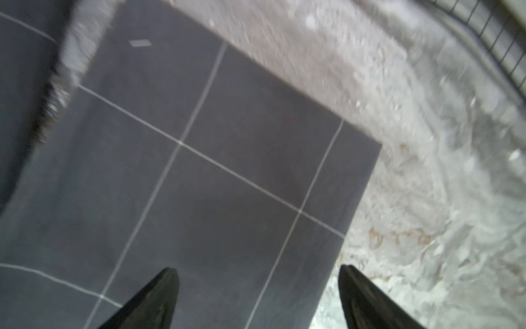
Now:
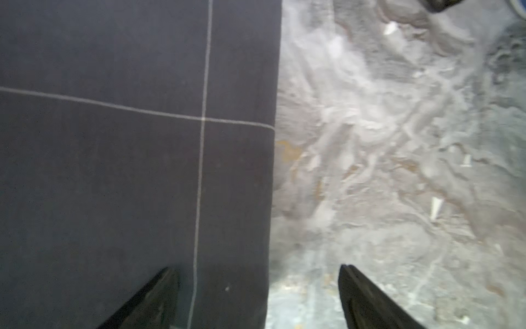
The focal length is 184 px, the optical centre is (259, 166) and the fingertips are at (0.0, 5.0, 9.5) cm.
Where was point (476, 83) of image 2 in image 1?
out of view
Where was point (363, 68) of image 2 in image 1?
[487, 184]
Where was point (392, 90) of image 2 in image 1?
[507, 205]
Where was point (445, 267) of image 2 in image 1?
out of view
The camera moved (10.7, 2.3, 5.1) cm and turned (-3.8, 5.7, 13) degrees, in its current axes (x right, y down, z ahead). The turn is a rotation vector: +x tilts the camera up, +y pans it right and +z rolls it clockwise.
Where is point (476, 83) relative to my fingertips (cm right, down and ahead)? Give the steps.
Match in image 1: out of view, so can't triangulate
Estimated depth ≈ 14.9 cm
Right of the camera ≈ 17.6 cm
Down from the camera ≈ -6.3 cm
Offset = (right, down, depth) - fingertips = (17.6, -6.3, 14.9) - (0.0, 5.0, 9.5) = (17.6, -11.3, 5.4) cm
If I closed now, would that point be between the fingertips? no
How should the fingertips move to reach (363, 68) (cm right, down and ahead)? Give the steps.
Match in image 1: (487, 184)
Lens distortion: small
Without the rotation = (487, 184) rotated by (3.8, -5.7, -13) degrees = (444, 126)
Shift in x = 444 - 363 = 81 px
Pixels from centre = 444 - 259 = 185 px
Depth = (focal length * move right - pixels from centre * move ahead) / shift = (184 * 10.7 - 185 * 5.1) / 81 = (1968.8 - 943.5) / 81 = 1025.3 / 81 = 12.7 cm
Right of the camera ≈ 7.2 cm
Down from the camera ≈ -6.4 cm
Offset = (right, down, depth) - fingertips = (7.2, -6.4, 12.7) - (0.0, 5.0, 9.5) = (7.2, -11.4, 3.2) cm
If I closed now, would that point be between the fingertips? no
